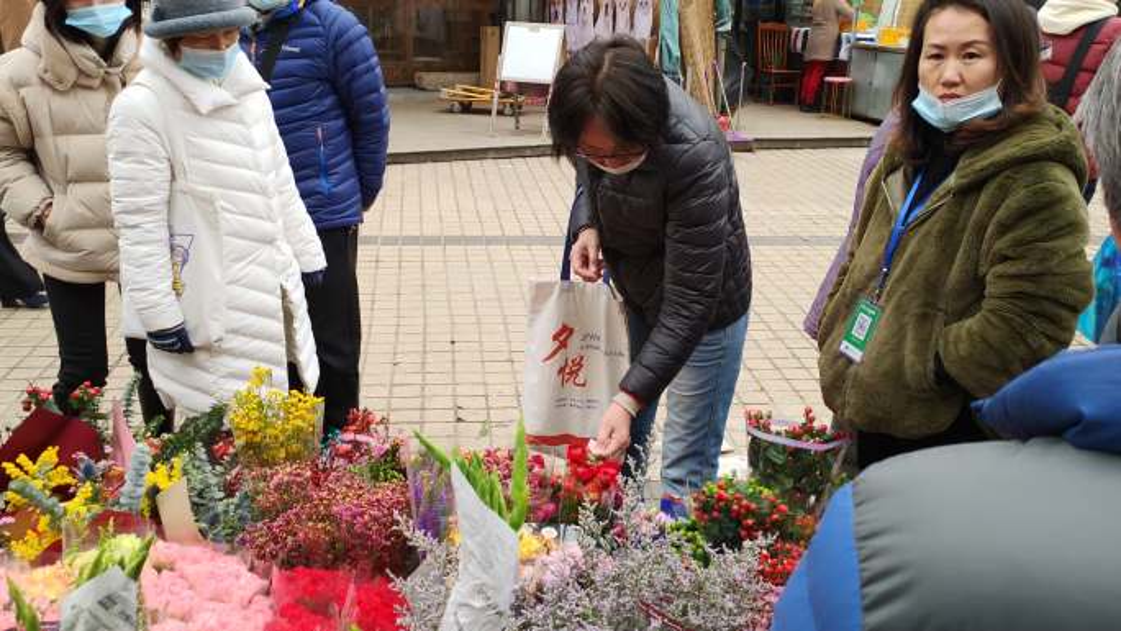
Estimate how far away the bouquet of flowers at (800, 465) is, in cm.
229.3
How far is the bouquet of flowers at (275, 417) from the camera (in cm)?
229.1
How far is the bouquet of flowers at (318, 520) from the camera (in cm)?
200.4
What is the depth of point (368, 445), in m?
2.359
